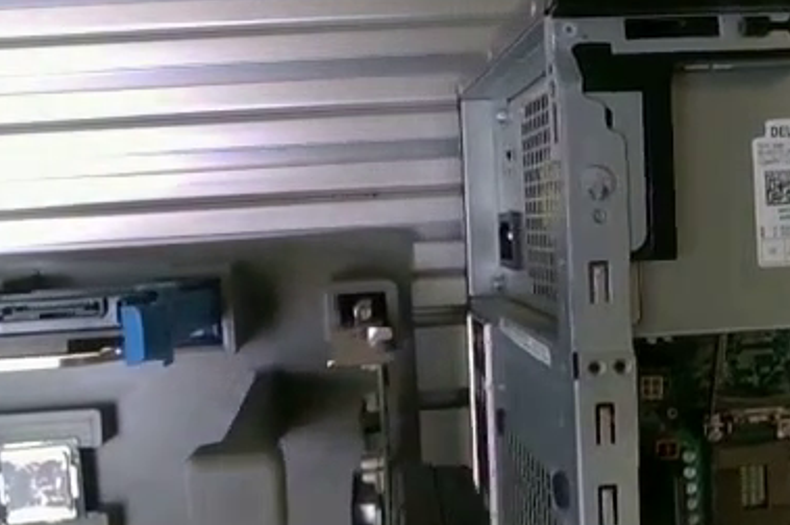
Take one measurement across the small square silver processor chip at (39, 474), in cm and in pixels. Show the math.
Real size ≈ 3.6 cm
Edges: (38, 442), (41, 523)
Size in the image = sqrt((41 - 38)^2 + (523 - 442)^2) = 81 px
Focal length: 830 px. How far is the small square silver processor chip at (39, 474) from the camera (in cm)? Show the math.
Depth = focal length * real size / size in the image = 830 * 3.6 / 81 = 36.9 cm
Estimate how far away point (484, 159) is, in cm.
37.9
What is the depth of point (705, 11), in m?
0.225
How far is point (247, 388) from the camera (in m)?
0.378
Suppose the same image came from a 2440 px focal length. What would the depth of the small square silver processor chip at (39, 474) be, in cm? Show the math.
Depth = focal length * real size / size in the image = 2440 * 3.6 / 81 = 108.4 cm
